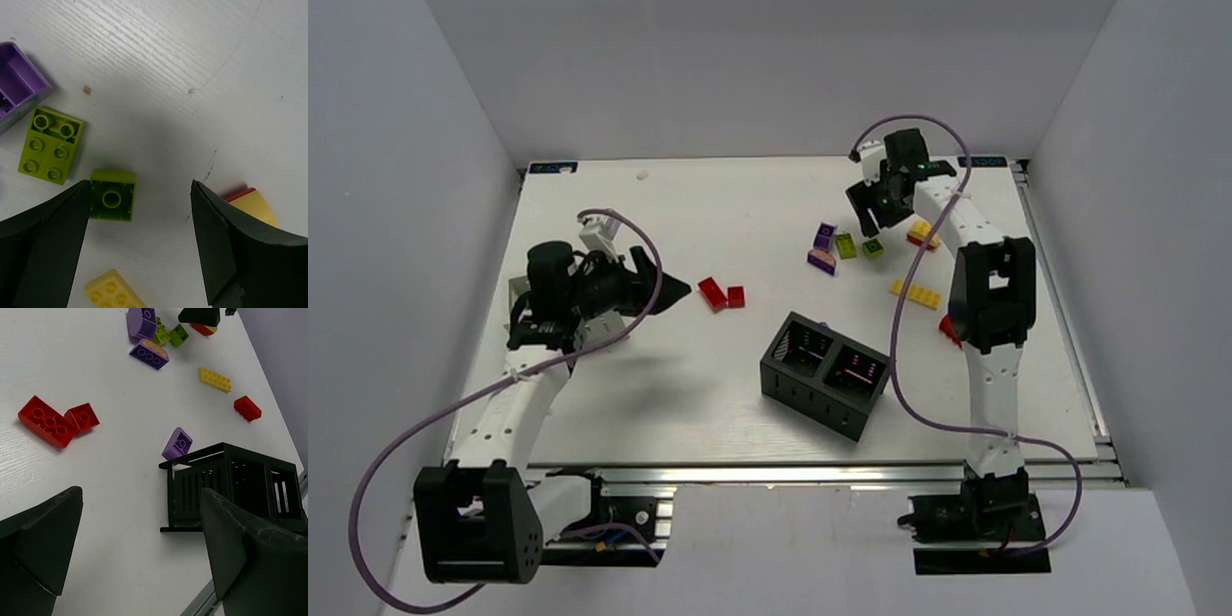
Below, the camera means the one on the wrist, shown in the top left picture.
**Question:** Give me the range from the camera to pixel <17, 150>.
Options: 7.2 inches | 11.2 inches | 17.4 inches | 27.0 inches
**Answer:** 7.2 inches

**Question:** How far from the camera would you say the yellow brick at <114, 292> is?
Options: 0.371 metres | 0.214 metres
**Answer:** 0.214 metres

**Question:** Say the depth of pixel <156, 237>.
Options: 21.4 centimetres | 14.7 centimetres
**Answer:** 21.4 centimetres

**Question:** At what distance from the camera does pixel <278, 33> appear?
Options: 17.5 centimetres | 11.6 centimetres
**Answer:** 17.5 centimetres

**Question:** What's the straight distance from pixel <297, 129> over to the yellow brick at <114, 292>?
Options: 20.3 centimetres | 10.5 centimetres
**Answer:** 20.3 centimetres

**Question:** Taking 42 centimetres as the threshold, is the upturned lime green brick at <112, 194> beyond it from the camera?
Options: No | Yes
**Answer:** No

